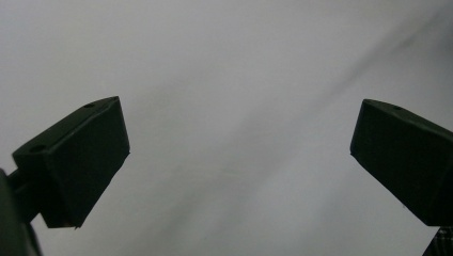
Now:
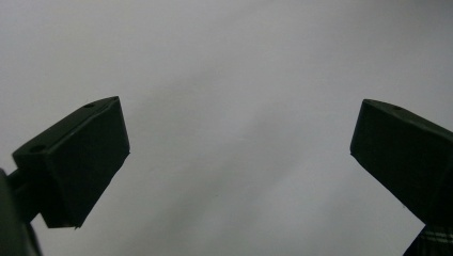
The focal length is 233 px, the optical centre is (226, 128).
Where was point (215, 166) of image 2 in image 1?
[203, 206]
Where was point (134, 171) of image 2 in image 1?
[117, 213]
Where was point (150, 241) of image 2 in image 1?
out of view
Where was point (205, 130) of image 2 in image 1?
[193, 166]
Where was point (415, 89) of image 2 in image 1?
hidden
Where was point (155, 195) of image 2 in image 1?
[140, 240]
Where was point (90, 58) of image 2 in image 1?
[71, 87]
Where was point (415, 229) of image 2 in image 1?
out of view
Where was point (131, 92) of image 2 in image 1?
hidden
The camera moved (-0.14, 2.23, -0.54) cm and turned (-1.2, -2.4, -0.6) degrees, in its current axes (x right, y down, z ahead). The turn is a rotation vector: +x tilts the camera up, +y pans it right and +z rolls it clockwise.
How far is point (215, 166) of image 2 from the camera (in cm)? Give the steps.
Match in image 1: (203, 206)
Lens distortion: small
With the camera's turn undone = (203, 206) rotated by (1.2, 2.4, 0.6) degrees = (212, 200)
Parallax in y = 200 - 166 = 34 px
Pixels from centre = 200 - 128 = 72 px
Depth = (focal length × move down - pixels from centre × move ahead) / parallax = (233 × 2.23 - 72 × (-0.54)) / 34 = (519.59 - (-38.88)) / 34 = 558.47 / 34 = 16.4 cm
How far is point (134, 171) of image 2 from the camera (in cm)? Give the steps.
Match in image 1: (117, 213)
Lens distortion: small
With the camera's turn undone = (117, 213) rotated by (1.2, 2.4, 0.6) degrees = (129, 205)
Parallax in y = 205 - 171 = 34 px
Pixels from centre = 205 - 128 = 77 px
Depth = (focal length × move down - pixels from centre × move ahead) / parallax = (233 × 2.23 - 77 × (-0.54)) / 34 = (519.59 - (-41.58)) / 34 = 561.17 / 34 = 16.5 cm
